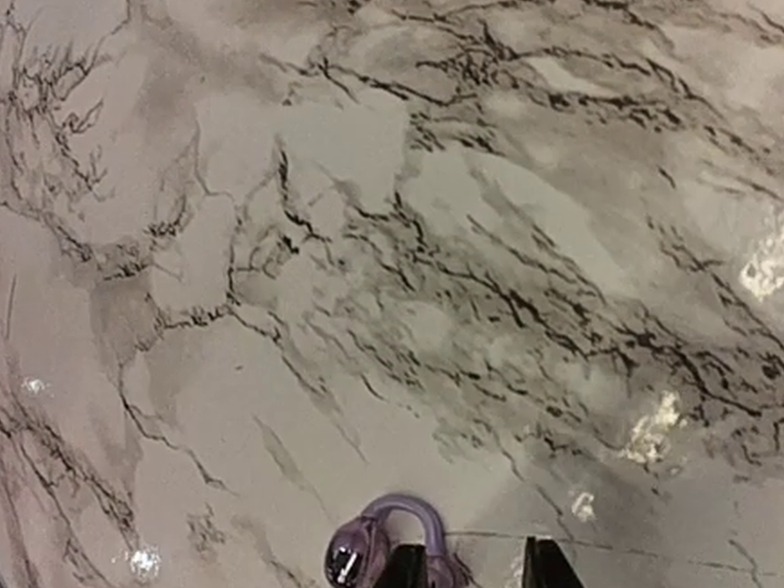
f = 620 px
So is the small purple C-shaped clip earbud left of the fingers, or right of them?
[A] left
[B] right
A
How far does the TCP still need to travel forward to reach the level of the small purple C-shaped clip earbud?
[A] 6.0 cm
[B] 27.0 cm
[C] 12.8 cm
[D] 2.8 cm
D
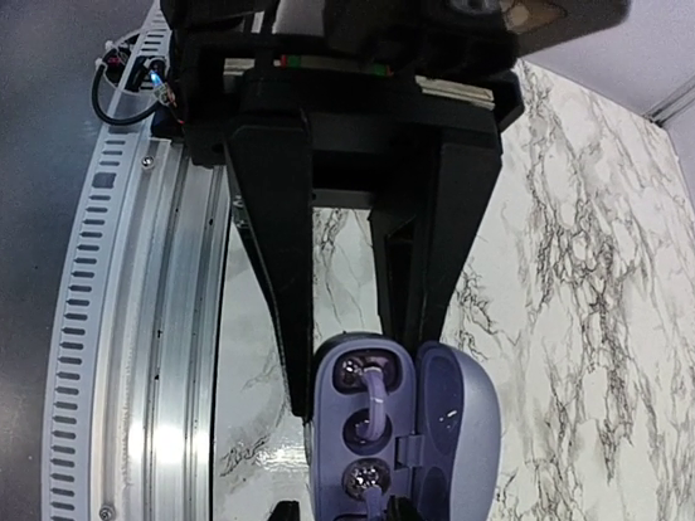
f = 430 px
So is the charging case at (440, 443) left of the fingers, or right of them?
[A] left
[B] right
B
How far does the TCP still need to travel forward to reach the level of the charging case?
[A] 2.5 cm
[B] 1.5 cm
B
